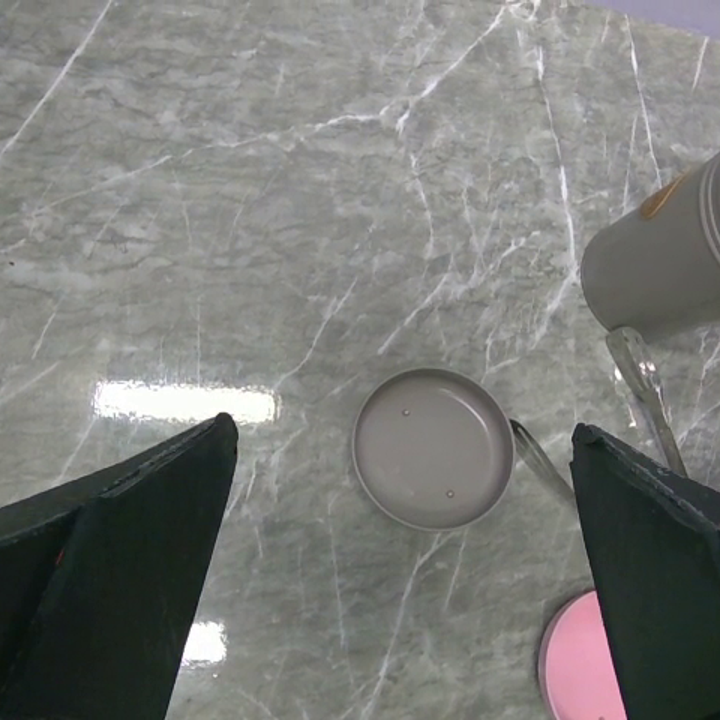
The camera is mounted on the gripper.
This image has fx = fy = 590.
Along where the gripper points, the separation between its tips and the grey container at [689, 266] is 21 centimeters.
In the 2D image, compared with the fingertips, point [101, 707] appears lower.
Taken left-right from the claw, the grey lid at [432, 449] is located 1 centimeter right.
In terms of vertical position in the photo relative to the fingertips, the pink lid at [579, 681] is further down.
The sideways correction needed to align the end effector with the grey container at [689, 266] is 17 centimeters right.
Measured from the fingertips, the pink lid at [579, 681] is 36 centimeters away.
